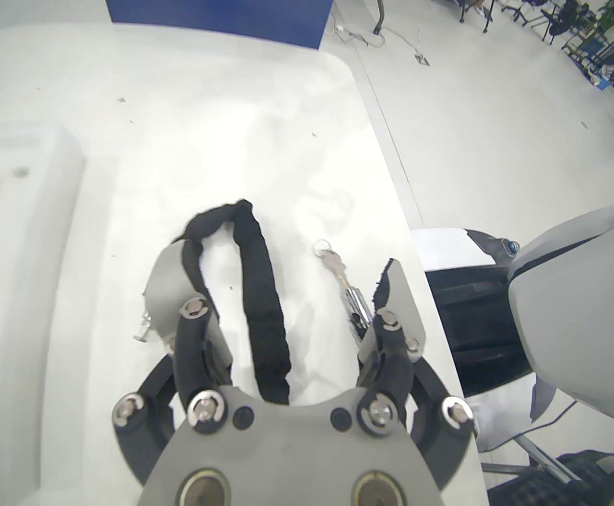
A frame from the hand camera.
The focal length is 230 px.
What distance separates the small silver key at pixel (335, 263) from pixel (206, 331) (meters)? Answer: 0.195 metres
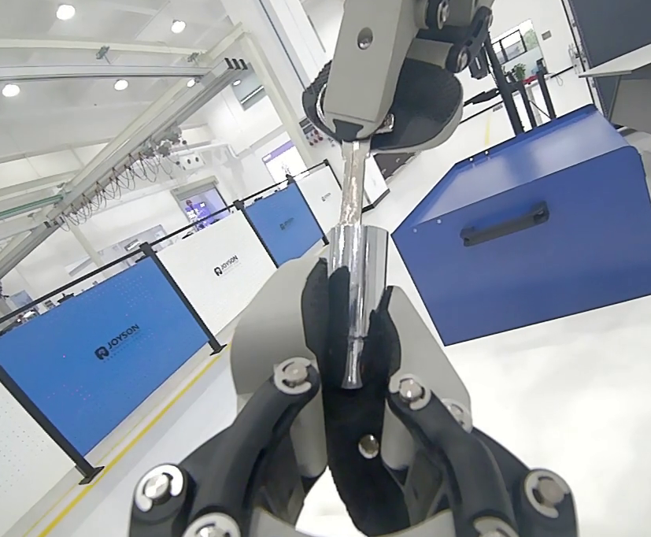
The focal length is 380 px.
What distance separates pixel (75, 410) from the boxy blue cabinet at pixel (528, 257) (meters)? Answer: 3.530 metres
